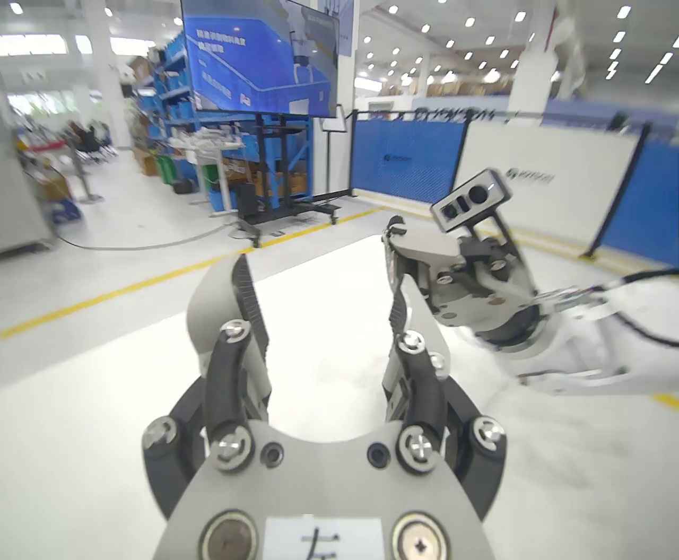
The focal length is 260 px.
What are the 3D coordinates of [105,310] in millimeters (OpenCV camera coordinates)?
(-1364, 183, 1479)

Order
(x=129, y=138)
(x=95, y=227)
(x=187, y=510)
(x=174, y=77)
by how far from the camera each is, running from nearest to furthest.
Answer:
1. (x=187, y=510)
2. (x=95, y=227)
3. (x=174, y=77)
4. (x=129, y=138)

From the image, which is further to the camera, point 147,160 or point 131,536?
point 147,160

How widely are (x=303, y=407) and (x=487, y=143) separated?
315.1 cm

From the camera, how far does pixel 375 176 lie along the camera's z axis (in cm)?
349.7

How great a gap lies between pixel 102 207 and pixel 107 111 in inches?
142.03

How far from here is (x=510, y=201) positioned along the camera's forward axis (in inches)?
101.23

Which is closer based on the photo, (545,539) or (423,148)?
(545,539)

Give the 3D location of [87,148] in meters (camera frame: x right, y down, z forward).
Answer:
(-5.341, -2.897, 5.168)

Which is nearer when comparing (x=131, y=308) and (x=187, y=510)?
(x=187, y=510)

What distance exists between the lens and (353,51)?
9.887ft

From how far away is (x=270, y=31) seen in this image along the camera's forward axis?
1.766 m

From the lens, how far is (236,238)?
2.444 meters

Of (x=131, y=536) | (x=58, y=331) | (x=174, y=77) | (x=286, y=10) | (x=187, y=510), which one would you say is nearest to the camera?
(x=187, y=510)

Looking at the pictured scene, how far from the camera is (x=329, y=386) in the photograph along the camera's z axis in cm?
32.2

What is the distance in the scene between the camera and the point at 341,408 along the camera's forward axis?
0.299 m

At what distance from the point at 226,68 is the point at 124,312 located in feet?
5.777

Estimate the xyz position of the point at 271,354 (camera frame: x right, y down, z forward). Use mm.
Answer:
(-84, 107, 364)

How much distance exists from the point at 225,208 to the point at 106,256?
1363mm

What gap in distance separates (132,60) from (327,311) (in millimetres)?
7091

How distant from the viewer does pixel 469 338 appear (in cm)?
40.1

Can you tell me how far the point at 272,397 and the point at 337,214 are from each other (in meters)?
2.957

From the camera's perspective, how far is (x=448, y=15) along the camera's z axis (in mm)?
4554
